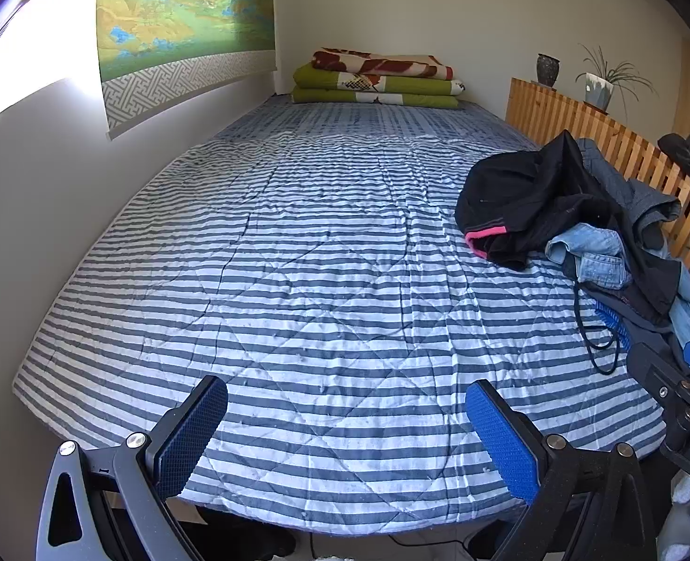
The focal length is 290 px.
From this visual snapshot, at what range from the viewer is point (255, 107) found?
1.406 meters

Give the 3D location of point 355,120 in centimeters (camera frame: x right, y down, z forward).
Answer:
(4.3, -65.5, 105.0)

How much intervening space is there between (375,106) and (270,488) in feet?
5.073

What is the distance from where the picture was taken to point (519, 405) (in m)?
0.256

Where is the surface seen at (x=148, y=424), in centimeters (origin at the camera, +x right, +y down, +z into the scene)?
(-23.0, 16.5, 24.4)

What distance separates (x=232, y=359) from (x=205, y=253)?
0.229m

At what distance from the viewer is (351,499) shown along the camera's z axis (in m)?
0.202

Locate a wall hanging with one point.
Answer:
[182, 35]

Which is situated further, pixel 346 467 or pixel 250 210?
pixel 250 210

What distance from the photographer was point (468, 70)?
1281mm

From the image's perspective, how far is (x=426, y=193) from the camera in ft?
1.865

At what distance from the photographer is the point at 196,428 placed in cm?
8.0

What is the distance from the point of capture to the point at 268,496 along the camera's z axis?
20.3 centimetres

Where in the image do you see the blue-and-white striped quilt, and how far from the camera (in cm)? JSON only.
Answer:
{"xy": [299, 279], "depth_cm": 40.4}

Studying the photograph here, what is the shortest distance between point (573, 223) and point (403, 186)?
359mm

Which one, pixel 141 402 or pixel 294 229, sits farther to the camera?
pixel 294 229

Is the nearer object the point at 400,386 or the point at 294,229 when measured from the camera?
the point at 400,386

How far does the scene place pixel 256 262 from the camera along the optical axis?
0.431 metres

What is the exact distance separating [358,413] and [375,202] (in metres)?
0.399
